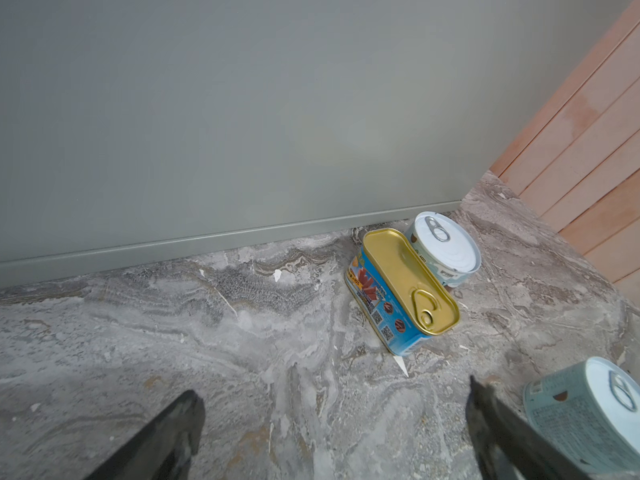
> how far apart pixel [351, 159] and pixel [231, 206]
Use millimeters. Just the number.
108
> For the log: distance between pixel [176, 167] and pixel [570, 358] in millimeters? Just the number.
454
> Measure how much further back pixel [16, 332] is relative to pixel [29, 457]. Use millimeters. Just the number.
29
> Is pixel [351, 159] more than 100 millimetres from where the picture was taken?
yep
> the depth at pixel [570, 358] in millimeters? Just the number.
311
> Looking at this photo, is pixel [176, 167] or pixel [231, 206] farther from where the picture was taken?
pixel [231, 206]
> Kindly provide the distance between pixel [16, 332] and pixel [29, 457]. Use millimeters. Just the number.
67
